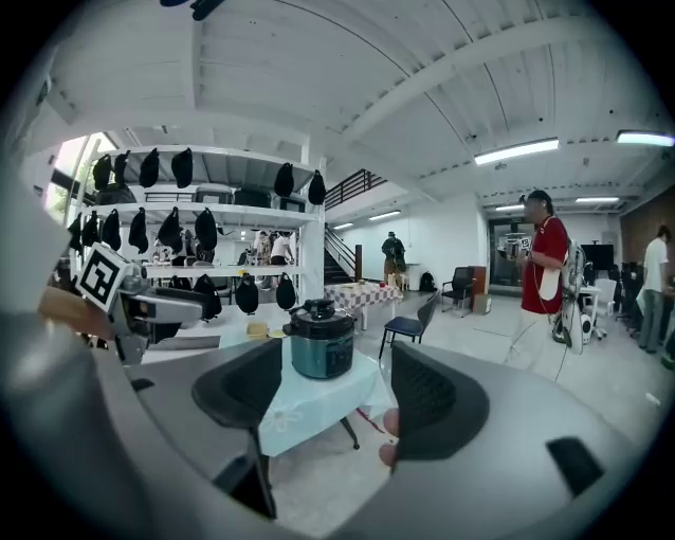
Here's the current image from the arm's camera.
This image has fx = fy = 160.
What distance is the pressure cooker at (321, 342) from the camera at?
Its depth is about 494 millimetres.
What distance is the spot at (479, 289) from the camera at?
Its depth is about 2855 millimetres.
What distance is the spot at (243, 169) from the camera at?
Its depth is about 1116 millimetres.
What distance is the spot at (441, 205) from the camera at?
Its depth is about 3661 millimetres.
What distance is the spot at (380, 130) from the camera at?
Its depth is about 1753 millimetres.
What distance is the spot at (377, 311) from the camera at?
Its depth is about 2390 millimetres.
